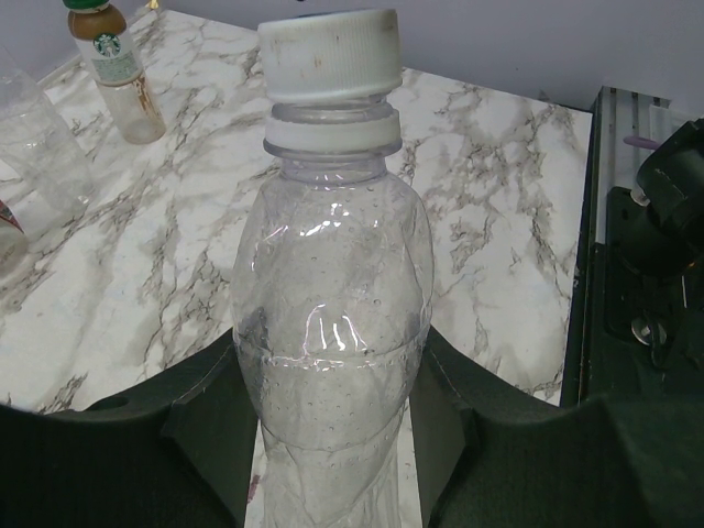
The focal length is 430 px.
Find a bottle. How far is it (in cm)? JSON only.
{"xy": [96, 22], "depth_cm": 40.9}
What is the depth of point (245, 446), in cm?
10.6
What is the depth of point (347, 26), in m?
0.08
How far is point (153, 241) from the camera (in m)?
0.44
